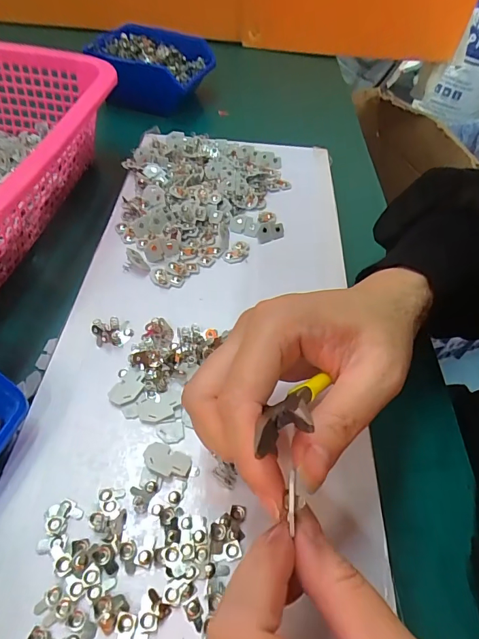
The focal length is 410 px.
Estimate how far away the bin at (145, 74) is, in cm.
54.1
